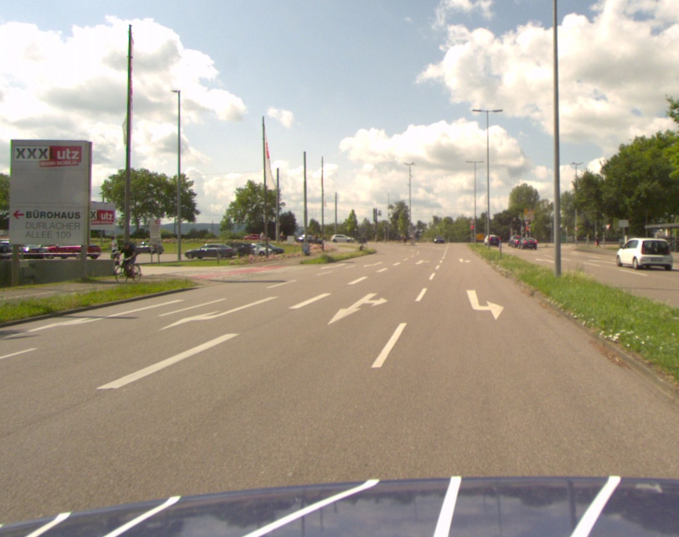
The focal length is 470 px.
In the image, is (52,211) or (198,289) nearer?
(198,289)

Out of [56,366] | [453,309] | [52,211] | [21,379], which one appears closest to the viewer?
[21,379]

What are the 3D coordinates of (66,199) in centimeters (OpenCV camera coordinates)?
(-1028, -282, 2192)

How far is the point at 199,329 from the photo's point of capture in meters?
10.5

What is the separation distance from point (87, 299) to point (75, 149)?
29.4 feet

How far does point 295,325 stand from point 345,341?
6.95ft

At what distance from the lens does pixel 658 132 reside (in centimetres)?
5911

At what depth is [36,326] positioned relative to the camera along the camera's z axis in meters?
12.7

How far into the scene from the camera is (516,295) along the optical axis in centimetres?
1203

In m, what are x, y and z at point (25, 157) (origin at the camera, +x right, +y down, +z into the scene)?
(-11.90, -4.51, 22.26)

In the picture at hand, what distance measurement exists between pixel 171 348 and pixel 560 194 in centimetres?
1006

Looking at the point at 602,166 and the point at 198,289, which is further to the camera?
the point at 602,166

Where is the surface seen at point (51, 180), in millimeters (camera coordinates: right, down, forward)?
(-10868, -3588, 22047)

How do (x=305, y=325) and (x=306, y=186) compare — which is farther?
(x=306, y=186)

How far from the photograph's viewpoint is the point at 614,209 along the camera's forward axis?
4448cm

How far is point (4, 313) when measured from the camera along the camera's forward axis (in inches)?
512

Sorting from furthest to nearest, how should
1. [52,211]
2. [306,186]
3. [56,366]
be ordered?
1. [306,186]
2. [52,211]
3. [56,366]

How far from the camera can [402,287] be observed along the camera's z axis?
16.1 m

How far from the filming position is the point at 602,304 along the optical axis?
27.3 ft

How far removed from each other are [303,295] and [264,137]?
84.8 ft

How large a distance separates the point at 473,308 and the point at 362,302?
3.38 meters

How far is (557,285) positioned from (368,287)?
7232 mm

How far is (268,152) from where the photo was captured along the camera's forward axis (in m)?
39.4
